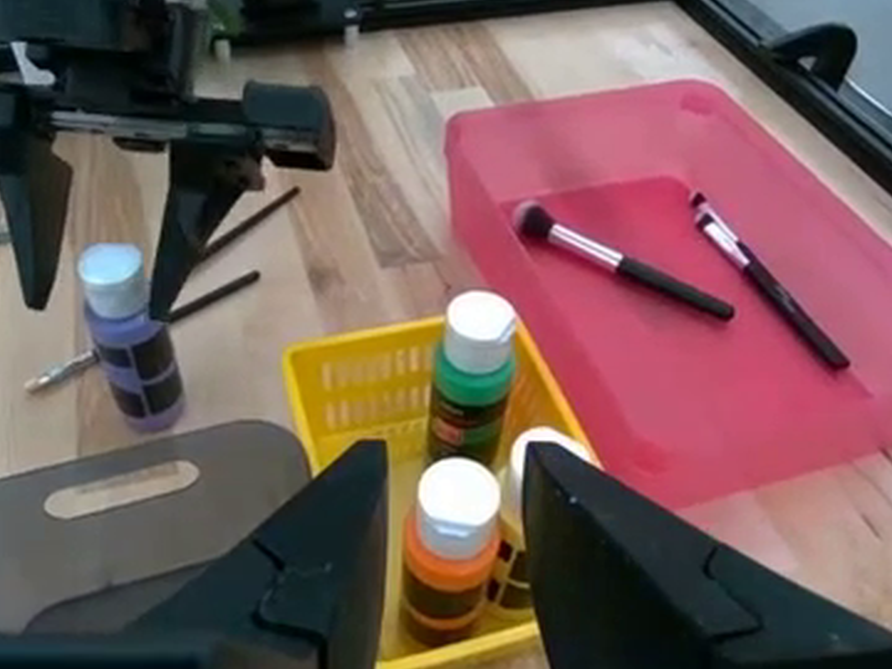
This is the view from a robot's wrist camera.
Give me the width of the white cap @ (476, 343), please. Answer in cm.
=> ~2.5cm
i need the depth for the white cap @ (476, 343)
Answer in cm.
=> ~31.3cm
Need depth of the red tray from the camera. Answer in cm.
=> ~42.0cm
